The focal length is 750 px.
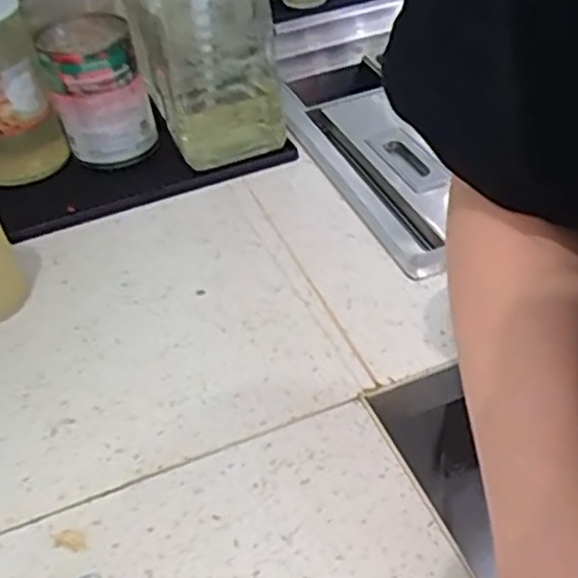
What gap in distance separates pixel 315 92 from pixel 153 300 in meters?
0.429

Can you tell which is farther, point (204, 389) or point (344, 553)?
point (204, 389)

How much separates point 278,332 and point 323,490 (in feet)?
0.466

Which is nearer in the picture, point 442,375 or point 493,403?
point 493,403

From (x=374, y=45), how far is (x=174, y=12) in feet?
1.270

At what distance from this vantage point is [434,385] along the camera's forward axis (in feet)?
1.663

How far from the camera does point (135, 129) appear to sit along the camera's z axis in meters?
0.712

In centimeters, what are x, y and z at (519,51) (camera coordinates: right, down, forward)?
(8.0, -8.1, 26.1)

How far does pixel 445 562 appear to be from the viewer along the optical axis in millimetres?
393

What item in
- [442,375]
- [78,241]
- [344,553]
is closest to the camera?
[344,553]

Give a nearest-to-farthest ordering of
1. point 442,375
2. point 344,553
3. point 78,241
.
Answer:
point 344,553, point 442,375, point 78,241

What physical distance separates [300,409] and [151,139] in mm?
354

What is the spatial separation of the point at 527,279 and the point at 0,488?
0.341 meters

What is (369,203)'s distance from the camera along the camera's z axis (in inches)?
25.64

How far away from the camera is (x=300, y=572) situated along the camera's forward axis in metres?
0.399

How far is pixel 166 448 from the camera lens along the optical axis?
18.76 inches

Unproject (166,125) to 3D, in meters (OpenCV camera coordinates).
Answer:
(-0.116, -0.155, 0.746)

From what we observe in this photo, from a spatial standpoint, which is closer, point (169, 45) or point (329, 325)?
point (329, 325)

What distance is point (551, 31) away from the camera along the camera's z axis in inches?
9.89

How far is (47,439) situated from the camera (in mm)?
492

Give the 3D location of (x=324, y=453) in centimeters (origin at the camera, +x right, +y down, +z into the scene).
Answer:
(2.2, 10.3, 45.8)

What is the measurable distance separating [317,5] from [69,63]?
1.370 ft

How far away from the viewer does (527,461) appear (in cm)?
28.9
